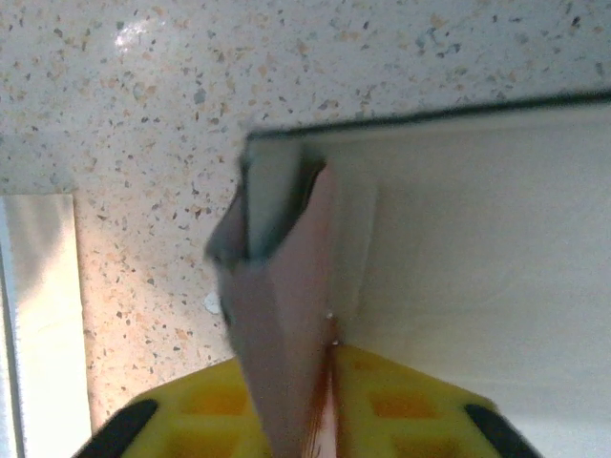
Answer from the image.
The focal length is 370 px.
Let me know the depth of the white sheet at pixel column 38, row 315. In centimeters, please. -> 12.4 centimeters.
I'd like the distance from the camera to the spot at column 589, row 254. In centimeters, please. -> 10.6 centimeters.
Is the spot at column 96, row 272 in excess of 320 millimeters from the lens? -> No.
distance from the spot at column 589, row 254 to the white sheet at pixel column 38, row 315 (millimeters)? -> 174 millimeters.
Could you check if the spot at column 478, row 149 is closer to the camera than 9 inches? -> Yes.
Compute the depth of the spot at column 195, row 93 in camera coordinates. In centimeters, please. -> 12.5 centimeters.
